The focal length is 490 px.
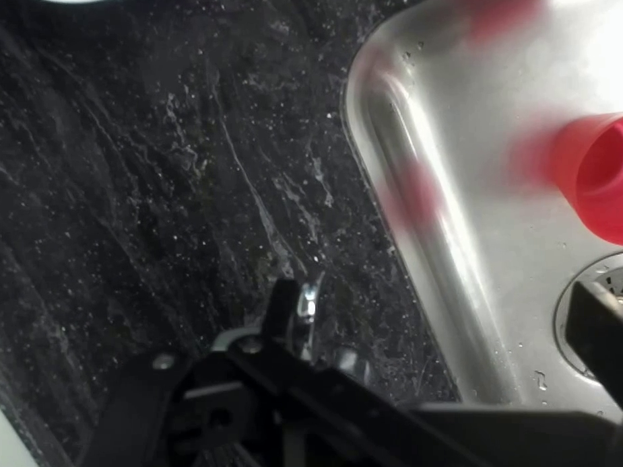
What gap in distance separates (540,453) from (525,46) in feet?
1.014

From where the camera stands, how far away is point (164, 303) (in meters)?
0.262

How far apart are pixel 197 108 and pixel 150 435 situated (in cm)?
17.9

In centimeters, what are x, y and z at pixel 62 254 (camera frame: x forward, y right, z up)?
(21.2, -10.2, -0.9)

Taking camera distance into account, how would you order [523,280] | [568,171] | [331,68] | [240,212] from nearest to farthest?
1. [331,68]
2. [240,212]
3. [568,171]
4. [523,280]

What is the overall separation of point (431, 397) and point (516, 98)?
8.32 inches

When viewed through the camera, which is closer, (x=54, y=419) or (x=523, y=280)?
(x=54, y=419)

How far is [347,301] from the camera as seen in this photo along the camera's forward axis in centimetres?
25.0

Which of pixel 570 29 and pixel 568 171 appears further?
pixel 570 29

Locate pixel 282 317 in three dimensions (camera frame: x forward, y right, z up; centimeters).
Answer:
(13.0, -0.7, -2.2)

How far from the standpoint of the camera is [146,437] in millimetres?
87

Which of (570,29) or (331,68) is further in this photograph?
(570,29)

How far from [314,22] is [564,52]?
202 mm

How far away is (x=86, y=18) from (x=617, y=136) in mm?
331

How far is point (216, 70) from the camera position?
0.757 ft

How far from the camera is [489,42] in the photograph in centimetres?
32.3

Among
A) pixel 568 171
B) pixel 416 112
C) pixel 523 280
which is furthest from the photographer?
pixel 523 280

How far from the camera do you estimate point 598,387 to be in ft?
1.291

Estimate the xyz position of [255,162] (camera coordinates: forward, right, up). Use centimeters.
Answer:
(23.9, -2.6, 3.4)

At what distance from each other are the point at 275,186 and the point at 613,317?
0.513 ft

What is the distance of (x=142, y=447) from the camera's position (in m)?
0.085

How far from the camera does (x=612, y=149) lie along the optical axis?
33.4cm

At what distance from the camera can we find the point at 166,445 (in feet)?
0.283
